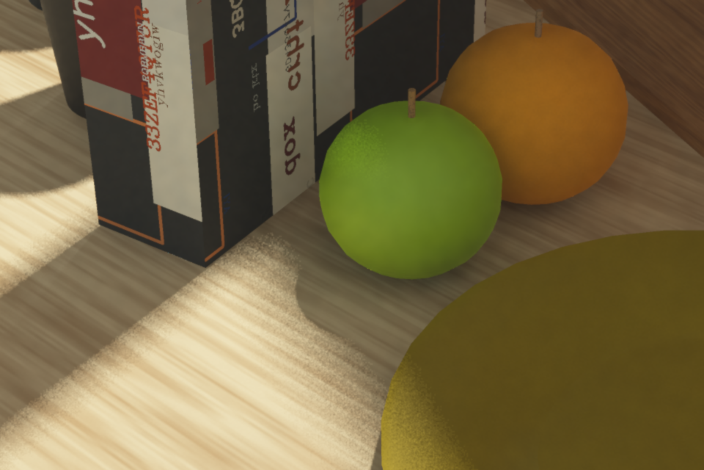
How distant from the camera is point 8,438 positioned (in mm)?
496

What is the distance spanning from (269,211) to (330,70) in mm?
57

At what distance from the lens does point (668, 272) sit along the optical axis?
0.545m

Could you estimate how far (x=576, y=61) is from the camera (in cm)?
56.8

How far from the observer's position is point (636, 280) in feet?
1.778

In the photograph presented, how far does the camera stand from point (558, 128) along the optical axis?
561 mm

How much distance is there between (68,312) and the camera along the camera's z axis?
54.9cm

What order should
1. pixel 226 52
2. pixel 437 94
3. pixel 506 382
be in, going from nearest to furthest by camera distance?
1. pixel 506 382
2. pixel 226 52
3. pixel 437 94

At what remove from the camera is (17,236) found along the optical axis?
1.926 ft

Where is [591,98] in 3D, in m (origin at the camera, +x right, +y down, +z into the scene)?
(0.084, -0.048, 0.565)

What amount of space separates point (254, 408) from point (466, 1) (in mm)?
239

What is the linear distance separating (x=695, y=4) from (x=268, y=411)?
1.055 feet

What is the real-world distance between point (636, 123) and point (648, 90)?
0.016 meters

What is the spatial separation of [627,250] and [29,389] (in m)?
0.207

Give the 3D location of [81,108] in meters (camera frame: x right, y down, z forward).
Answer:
(-0.110, -0.052, 0.655)

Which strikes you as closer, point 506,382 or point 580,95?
point 506,382

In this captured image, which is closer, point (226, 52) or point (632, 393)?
point (632, 393)

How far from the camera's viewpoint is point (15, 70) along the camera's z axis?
2.272ft

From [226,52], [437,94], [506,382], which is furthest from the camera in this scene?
[437,94]

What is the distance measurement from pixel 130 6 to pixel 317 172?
0.118 m

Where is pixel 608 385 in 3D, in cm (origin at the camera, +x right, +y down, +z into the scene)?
(8.1, 4.8, 50.8)

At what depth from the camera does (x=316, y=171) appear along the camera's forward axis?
612 mm
